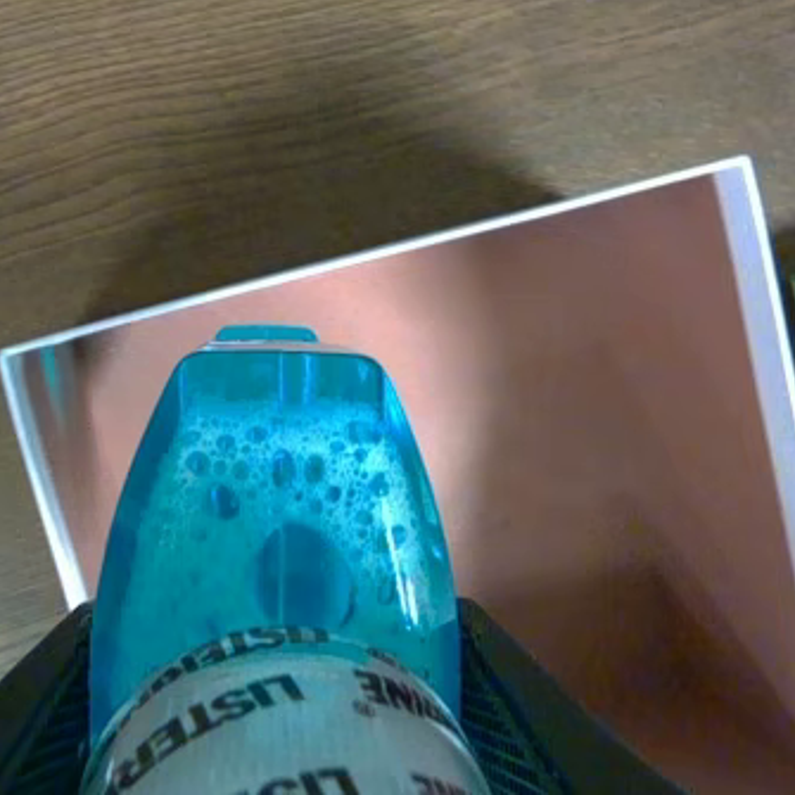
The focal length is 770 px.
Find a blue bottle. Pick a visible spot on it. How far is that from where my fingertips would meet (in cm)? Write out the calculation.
Where the fingertips would meet: at (277, 641), depth ≈ 9.5 cm
Blue bottle: at (274, 532), depth ≈ 7.2 cm
Ahead = object depth − fingertip depth = 7.2 − 9.5 = -2.3 cm
Right of the fingertips ≈ 0.0 cm
Down from the fingertips ≈ -1.8 cm
Total distance = √(ahead² + right² + down²) = √((-2.3)² + 0.0² + (-1.8)²) = 2.9 cm
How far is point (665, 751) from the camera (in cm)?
25.7
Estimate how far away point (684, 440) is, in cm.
25.4
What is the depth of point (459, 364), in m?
0.285
